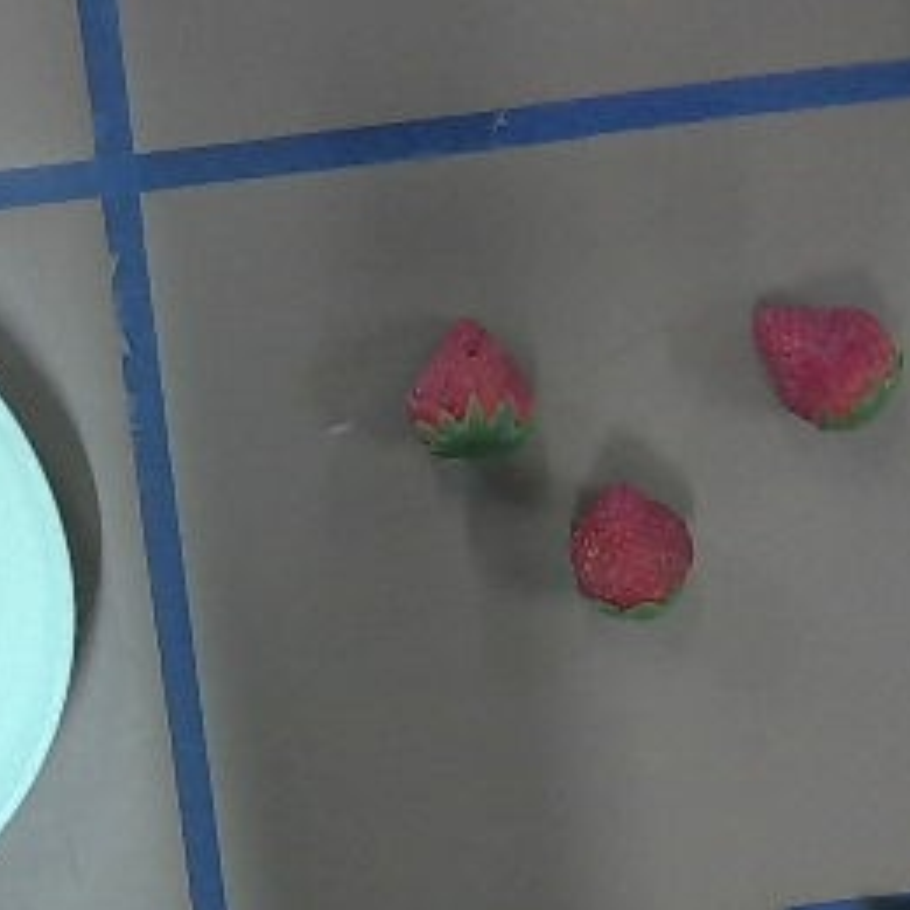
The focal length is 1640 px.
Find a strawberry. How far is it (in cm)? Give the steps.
Location: (831, 355)
Edge pixels: (768, 367), (901, 367)
Apparent size = 901 - 768 = 133 px
Actual size: about 3.2 cm
Distance from the camera = focal length * actual size / apparent size = 1640 * 3.2 / 133 = 39.5 cm
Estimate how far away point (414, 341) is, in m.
0.44
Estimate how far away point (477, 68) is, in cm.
42.0
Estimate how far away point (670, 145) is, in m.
0.43
